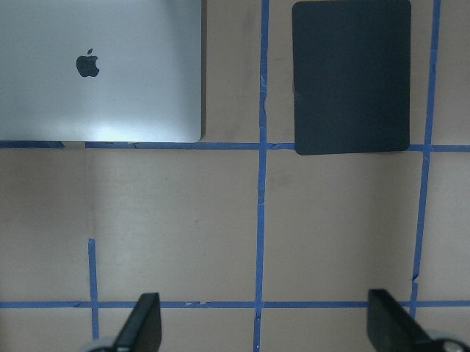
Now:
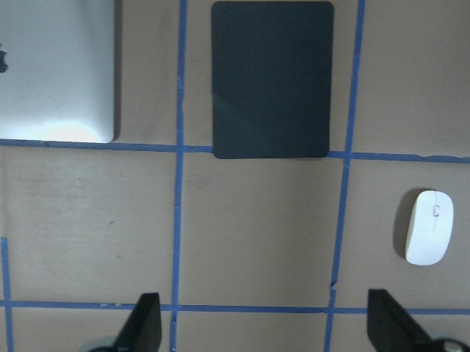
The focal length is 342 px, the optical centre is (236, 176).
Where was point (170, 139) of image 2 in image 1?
[253, 137]
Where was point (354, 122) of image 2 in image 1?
[433, 115]
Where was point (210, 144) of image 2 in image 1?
[292, 141]
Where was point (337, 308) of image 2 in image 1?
[419, 301]
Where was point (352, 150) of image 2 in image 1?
[431, 143]
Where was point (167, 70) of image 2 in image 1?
[251, 70]
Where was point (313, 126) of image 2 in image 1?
[394, 120]
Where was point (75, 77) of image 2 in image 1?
[163, 79]
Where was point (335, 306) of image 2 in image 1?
[417, 299]
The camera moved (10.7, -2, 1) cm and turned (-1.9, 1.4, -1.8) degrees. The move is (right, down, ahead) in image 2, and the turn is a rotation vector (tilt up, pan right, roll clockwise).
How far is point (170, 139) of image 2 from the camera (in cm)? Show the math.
Same point in image 1: (253, 137)
Lens distortion: small
Without the rotation = (253, 137) rotated by (1.9, -1.4, 1.8) degrees = (246, 126)
Disparity in x = 246 - 170 = 76 px
Pixels from centre = 246 - 236 = 10 px
Depth = (focal length * move right - pixels from centre * move ahead) / disparity = (342 * 10.7 - 10 * 1) / 76 = (3659.4 - 10) / 76 = 3649.4 / 76 = 48.0 cm
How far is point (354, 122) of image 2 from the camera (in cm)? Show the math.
Same point in image 1: (433, 115)
Lens distortion: small
Without the rotation = (433, 115) rotated by (1.9, -1.4, 1.8) degrees = (425, 110)
Disparity in x = 425 - 354 = 71 px
Pixels from centre = 425 - 236 = 189 px
Depth = (focal length * move right - pixels from centre * move ahead) / disparity = (342 * 10.7 - 189 * 1) / 71 = (3659.4 - 189) / 71 = 3470.4 / 71 = 48.9 cm
